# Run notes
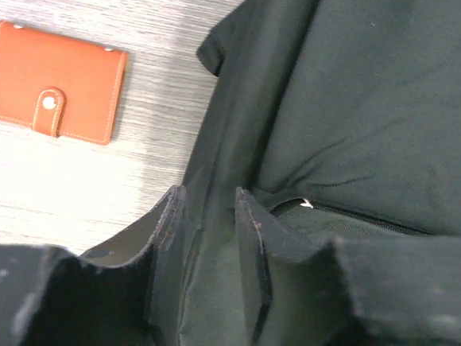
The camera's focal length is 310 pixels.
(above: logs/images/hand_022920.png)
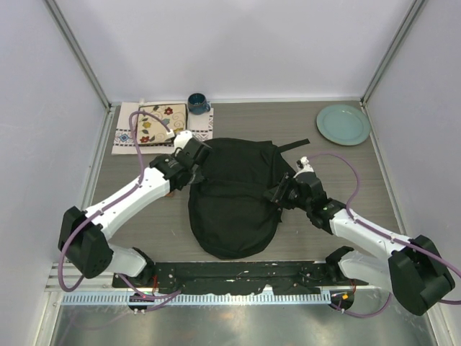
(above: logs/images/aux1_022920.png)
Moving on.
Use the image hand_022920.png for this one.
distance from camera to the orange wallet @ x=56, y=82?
25.3 centimetres.
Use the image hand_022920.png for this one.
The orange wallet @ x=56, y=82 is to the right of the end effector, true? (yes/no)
No.
